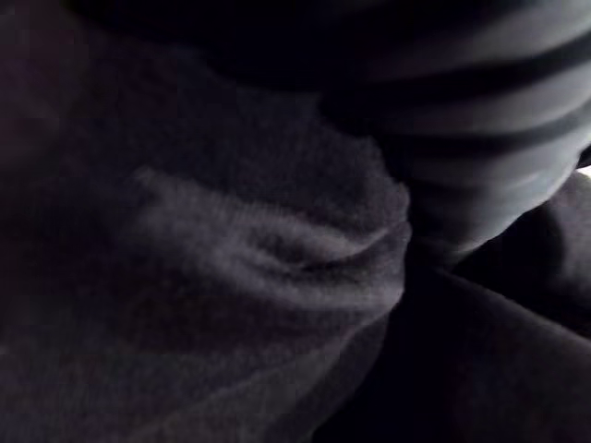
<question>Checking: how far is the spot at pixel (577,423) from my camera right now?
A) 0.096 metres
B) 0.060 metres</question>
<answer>B</answer>
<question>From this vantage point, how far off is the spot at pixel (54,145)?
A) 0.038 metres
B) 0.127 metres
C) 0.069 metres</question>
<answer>C</answer>
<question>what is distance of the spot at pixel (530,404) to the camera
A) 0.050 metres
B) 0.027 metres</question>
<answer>A</answer>
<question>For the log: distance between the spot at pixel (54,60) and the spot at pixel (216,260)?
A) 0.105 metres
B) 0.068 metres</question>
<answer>B</answer>
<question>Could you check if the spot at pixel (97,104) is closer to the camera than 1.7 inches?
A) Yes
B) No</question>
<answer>B</answer>
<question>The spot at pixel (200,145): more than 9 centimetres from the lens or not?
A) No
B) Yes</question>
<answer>A</answer>
